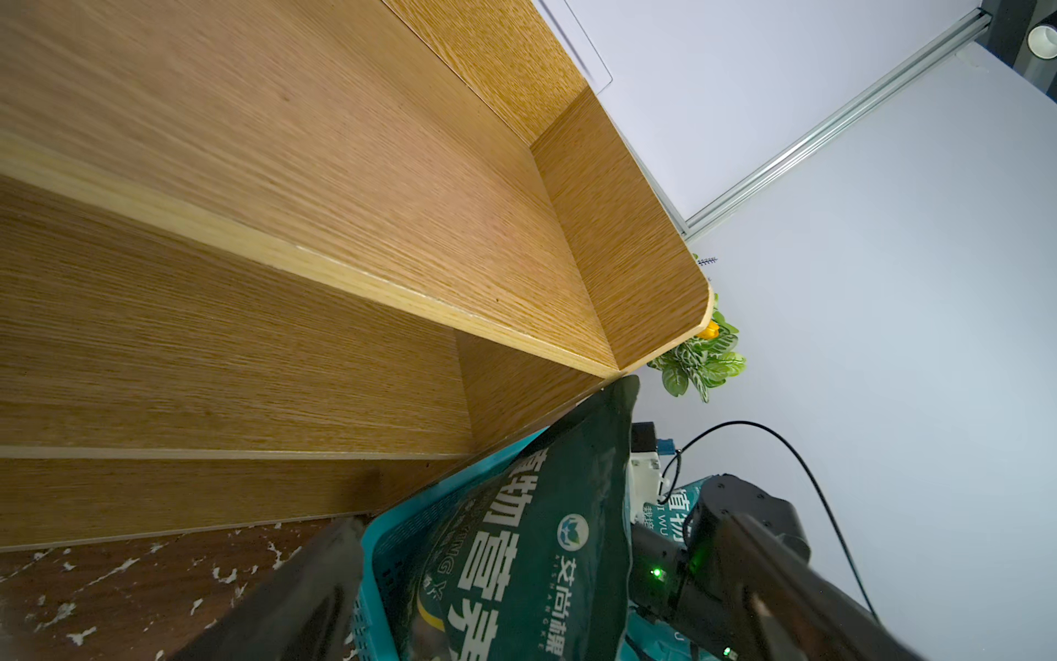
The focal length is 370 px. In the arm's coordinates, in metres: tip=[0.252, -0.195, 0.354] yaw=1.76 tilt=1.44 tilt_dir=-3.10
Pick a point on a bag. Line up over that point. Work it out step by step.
Bag: pixel (519, 590)
Spot straight below the gripper: (477, 559)
Error right in the picture ≈ 0.099 m
Error up in the picture ≈ 0.034 m, after correcting for the viewing angle (in raw pixels, the point is below the landing spot)
Picture right, in the arm's axes = (cos(yaw), sin(yaw)) = (cos(1.76), sin(1.76)) = (-0.188, 0.982)
Picture up, in the arm's axes = (-sin(yaw), cos(yaw)) = (-0.982, -0.188)
Move = error right × picture right + error up × picture up = 0.099 × (-0.188, 0.982) + 0.034 × (-0.982, -0.188) = (-0.052, 0.091) m
Goal = tip + move = (0.252, -0.195) + (-0.052, 0.091) = (0.200, -0.104) m
Distance to move = √((-0.052)² + 0.091²) = 0.105 m
Lined up already (within 0.02 m)? 0.105 ≥ 0.02, so no
